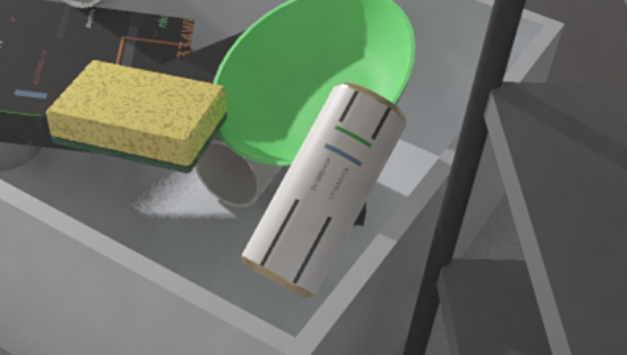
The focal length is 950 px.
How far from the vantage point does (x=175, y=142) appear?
0.643 meters

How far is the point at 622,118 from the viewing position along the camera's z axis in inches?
18.93

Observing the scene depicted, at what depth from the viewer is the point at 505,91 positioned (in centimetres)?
48.9

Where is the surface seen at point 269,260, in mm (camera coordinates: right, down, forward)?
(-27, 51, 581)

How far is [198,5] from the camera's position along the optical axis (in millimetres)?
940

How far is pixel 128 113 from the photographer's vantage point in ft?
2.179

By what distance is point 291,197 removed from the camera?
1.934 ft

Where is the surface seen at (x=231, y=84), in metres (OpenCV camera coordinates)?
(-0.064, -0.072, 0.736)

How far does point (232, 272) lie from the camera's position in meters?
0.758

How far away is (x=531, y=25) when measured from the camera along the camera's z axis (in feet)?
2.503

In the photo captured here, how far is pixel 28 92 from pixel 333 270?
0.917 feet
